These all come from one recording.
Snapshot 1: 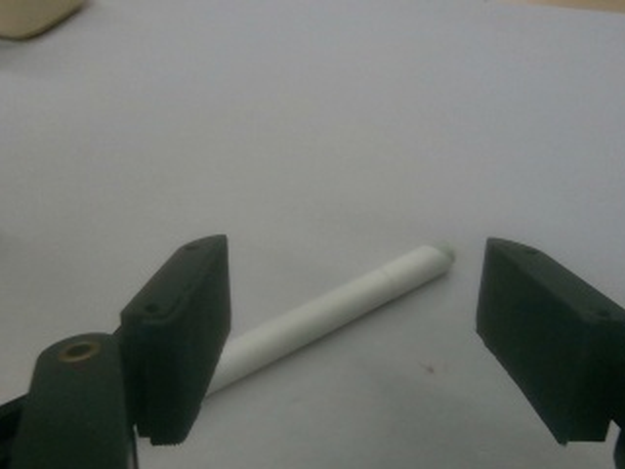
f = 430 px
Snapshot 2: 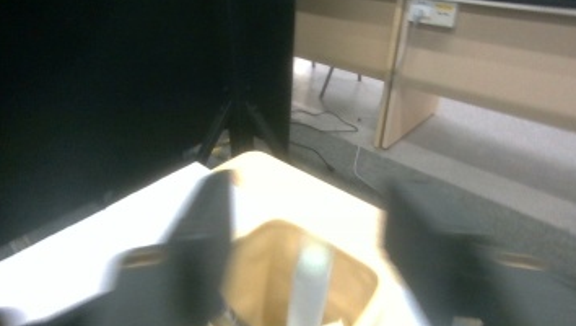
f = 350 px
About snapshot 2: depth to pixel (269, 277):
22.1 cm
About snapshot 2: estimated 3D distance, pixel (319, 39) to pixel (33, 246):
166.6 cm
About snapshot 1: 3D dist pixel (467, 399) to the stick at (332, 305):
5.4 cm
